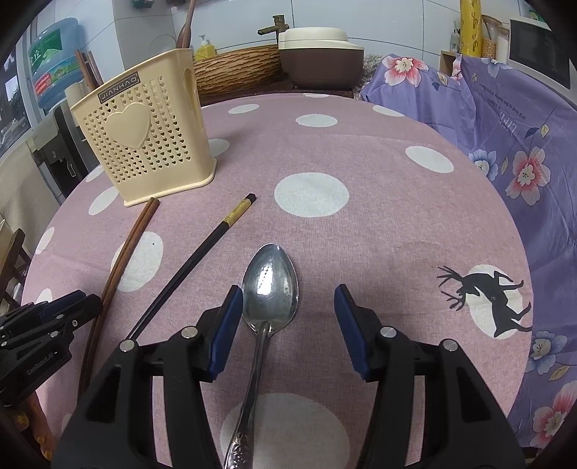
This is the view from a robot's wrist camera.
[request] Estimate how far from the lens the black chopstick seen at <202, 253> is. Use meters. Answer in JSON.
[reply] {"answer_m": 0.169}
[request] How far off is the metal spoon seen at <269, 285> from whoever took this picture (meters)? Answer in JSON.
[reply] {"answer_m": 0.130}
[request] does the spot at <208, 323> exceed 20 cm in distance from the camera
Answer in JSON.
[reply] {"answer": false}
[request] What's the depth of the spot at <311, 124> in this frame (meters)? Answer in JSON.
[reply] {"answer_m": 0.327}
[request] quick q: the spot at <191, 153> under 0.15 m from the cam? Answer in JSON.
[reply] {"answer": false}
